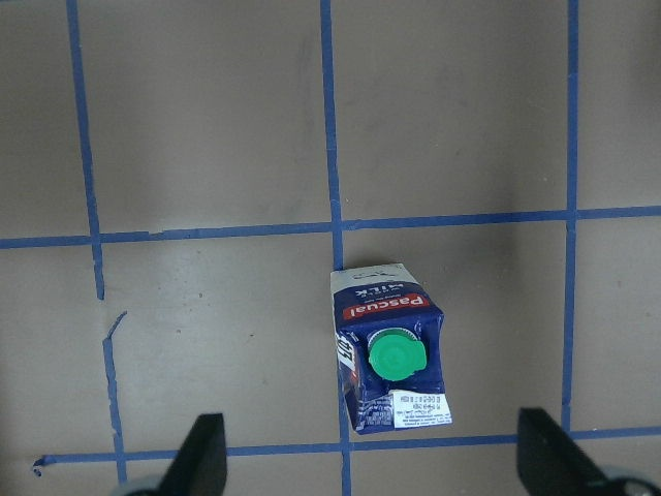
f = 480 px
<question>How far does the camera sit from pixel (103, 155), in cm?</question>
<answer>about 48 cm</answer>
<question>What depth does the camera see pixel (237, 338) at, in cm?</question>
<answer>about 50 cm</answer>
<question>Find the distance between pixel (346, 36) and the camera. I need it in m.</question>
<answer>about 0.46 m</answer>
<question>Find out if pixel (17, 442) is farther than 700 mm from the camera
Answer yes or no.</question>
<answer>no</answer>
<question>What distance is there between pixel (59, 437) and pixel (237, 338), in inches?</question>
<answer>about 9 in</answer>
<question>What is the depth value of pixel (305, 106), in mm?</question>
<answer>about 469 mm</answer>
